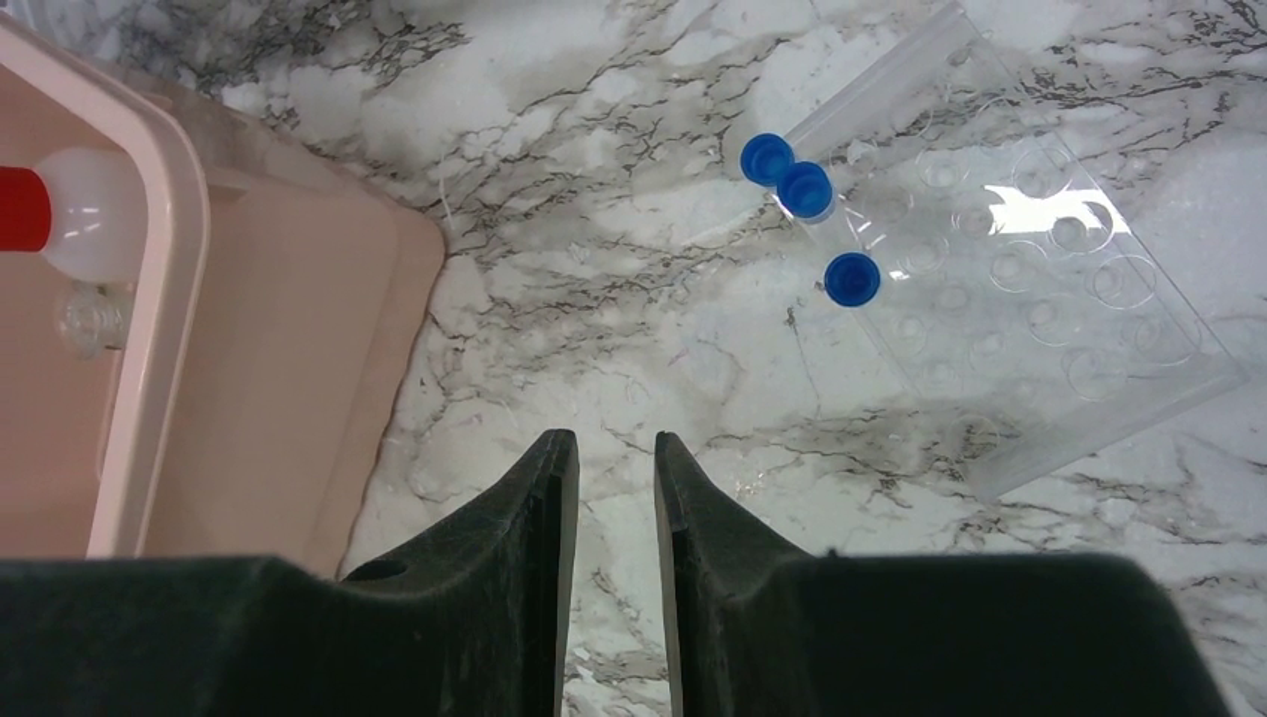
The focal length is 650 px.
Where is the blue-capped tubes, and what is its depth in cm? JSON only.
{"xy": [807, 187], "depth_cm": 16.0}
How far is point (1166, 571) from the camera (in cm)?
20.9
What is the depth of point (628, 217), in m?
0.277
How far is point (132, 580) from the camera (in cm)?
3.3
